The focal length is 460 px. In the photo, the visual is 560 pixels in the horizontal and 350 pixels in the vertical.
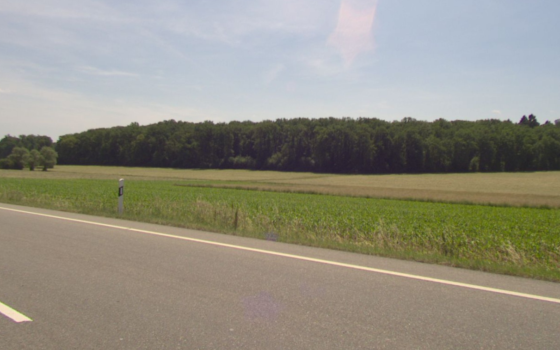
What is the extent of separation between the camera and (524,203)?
176ft

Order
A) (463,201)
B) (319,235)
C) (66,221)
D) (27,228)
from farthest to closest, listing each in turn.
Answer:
(463,201) > (319,235) > (66,221) > (27,228)

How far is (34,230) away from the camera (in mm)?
10527

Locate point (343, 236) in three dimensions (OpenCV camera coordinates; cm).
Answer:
(238, 222, 1736)

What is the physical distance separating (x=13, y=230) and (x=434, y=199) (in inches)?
2258

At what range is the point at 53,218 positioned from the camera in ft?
41.6

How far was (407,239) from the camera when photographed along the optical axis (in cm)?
1780

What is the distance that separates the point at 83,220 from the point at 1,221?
2190 mm

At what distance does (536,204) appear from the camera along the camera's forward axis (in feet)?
177

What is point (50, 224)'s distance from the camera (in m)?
11.4

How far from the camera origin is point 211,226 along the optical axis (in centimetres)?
1235

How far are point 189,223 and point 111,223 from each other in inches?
91.1

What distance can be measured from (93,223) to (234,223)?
353 centimetres

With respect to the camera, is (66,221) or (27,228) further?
(66,221)

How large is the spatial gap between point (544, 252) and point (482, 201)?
46.7m

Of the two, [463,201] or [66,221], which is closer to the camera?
[66,221]

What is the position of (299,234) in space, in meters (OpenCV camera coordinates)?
(0.80, 2.28, 18.54)

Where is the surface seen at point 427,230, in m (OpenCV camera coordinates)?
(6.05, 2.17, 19.08)

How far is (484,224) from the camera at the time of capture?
25.0m

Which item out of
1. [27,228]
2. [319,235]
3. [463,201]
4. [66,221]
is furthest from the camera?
[463,201]

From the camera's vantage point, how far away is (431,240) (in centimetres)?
1519

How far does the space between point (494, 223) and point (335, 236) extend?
509 inches
